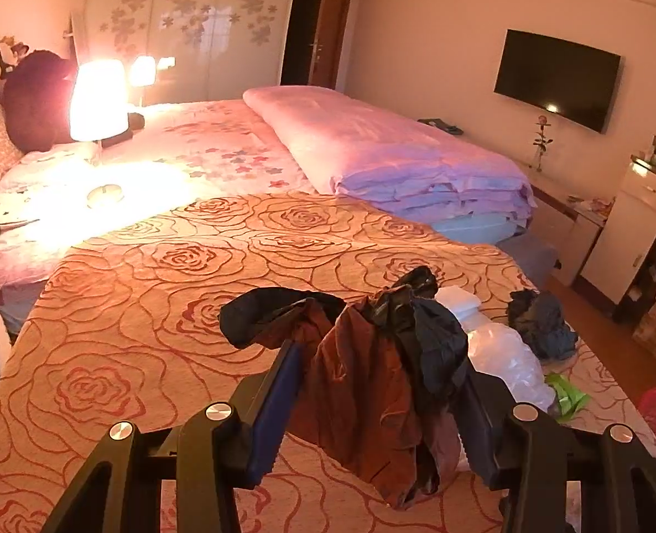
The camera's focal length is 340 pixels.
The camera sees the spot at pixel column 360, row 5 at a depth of 134.5 in.
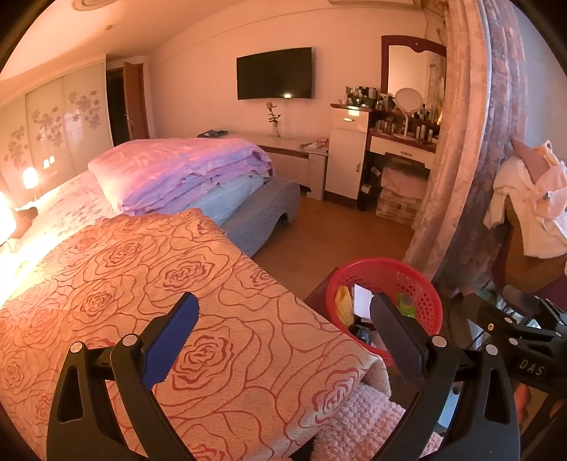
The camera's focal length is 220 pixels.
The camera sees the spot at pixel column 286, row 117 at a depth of 78.2 in.
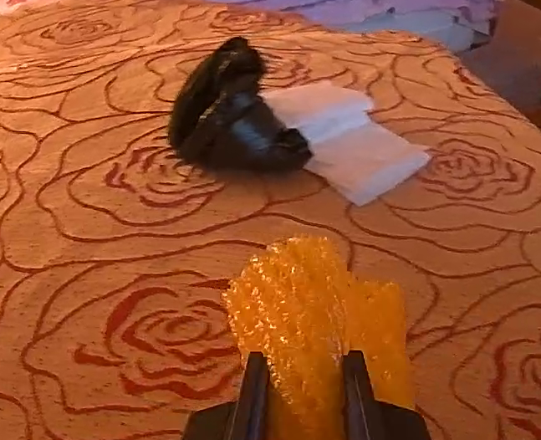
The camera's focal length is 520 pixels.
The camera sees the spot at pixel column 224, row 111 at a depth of 8.9 in.
